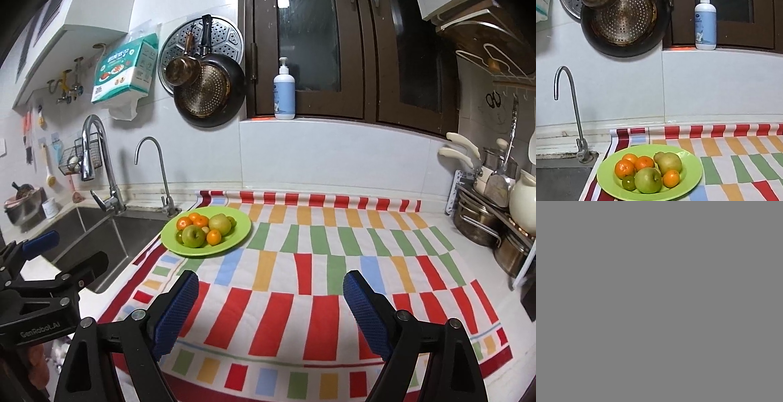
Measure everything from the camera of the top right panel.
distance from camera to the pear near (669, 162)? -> Approximately 414 millimeters.
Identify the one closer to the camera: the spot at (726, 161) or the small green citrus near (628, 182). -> The small green citrus near (628, 182).
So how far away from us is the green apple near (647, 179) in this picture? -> About 362 millimeters from the camera.
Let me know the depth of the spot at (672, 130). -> Looks like 611 millimeters.
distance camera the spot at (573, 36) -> Roughly 562 millimeters.
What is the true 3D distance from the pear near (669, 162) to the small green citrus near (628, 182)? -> ~90 millimeters
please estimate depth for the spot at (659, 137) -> Maybe 617 millimeters.
